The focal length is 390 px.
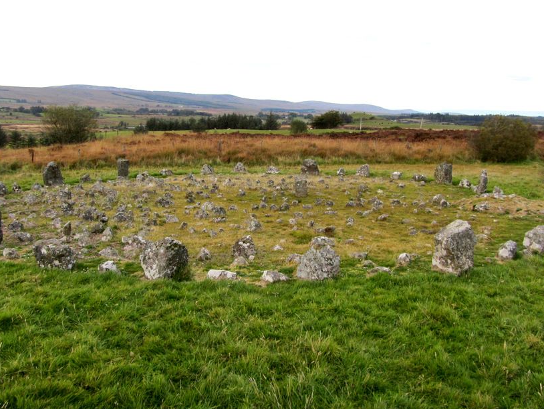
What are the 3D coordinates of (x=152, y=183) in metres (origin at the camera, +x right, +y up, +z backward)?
(-5.25, 0.91, -16.98)

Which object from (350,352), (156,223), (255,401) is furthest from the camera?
(156,223)

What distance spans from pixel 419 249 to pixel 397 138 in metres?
31.3

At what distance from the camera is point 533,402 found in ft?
13.3

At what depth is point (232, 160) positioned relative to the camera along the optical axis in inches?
1048

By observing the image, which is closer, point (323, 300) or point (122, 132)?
point (323, 300)

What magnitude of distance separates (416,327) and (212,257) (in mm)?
4387

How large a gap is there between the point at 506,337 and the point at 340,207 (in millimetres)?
8384

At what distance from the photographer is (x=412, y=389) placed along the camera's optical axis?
4213 millimetres

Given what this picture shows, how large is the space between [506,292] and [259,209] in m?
7.73

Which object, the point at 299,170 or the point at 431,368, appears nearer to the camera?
the point at 431,368

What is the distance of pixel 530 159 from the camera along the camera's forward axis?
29.1 meters

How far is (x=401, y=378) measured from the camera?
440 centimetres

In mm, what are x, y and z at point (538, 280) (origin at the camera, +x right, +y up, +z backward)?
(4658, -1317, -6970)

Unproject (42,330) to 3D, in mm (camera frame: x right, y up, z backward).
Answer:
(-2949, -1612, -4928)

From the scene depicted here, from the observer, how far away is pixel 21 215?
38.5 ft

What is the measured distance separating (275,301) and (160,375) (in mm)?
2224

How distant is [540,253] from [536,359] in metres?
4.54

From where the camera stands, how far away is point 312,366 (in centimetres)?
448

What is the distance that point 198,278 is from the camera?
701 centimetres

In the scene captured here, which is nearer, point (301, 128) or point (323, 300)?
point (323, 300)

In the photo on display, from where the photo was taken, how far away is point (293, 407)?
3896 mm

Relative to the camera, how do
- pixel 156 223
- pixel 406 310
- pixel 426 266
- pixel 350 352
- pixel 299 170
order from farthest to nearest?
pixel 299 170 → pixel 156 223 → pixel 426 266 → pixel 406 310 → pixel 350 352
